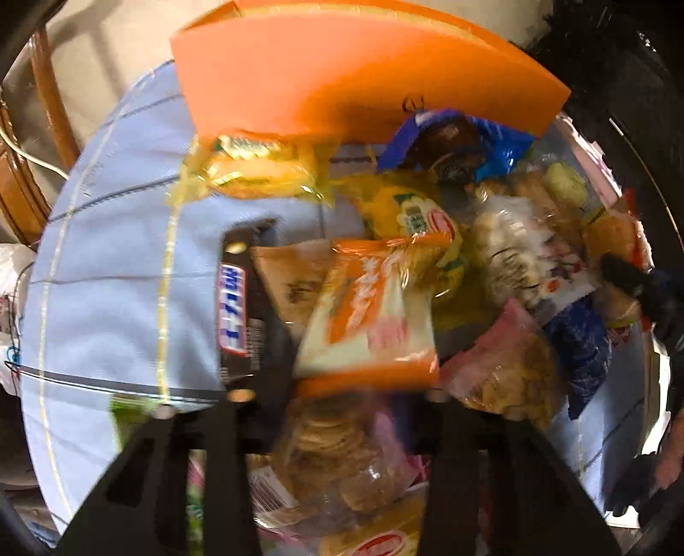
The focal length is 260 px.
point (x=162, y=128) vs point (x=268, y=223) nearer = Point (x=268, y=223).
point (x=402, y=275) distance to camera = 111 millimeters.
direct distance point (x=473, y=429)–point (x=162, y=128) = 357 millimeters.
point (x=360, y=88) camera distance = 145 millimeters.
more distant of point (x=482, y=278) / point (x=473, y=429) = Point (x=482, y=278).
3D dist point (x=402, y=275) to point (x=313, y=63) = 143 millimeters.
